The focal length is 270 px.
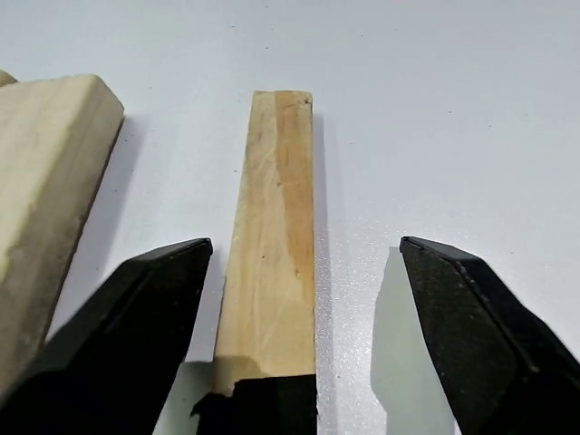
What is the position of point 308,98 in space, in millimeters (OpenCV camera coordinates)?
(3, -57, 118)

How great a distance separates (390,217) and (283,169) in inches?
1.79

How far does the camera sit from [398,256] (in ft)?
0.338

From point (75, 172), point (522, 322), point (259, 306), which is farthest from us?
point (75, 172)

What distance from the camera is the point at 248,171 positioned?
99mm

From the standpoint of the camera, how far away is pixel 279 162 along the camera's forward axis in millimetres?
101

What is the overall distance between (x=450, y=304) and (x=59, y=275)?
123 millimetres

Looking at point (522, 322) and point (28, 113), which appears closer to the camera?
point (522, 322)

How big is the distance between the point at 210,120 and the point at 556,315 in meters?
0.154

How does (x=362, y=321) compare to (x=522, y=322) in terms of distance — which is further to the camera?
(x=362, y=321)

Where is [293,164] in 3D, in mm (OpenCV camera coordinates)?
(-3, -24, 101)

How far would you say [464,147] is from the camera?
0.404 ft

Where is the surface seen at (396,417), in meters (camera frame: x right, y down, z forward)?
(0.027, 0.054, 0.079)

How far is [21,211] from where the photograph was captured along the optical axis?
0.273ft

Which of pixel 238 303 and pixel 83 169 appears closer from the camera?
pixel 238 303

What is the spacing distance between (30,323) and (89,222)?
3.8 cm

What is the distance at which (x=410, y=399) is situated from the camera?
0.081m

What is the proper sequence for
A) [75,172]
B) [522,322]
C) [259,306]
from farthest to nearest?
1. [75,172]
2. [259,306]
3. [522,322]

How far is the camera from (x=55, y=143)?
0.316ft

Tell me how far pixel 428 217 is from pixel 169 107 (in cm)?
12.4

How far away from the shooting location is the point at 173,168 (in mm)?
113

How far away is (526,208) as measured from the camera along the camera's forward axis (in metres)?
0.109

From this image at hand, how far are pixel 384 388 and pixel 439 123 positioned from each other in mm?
115
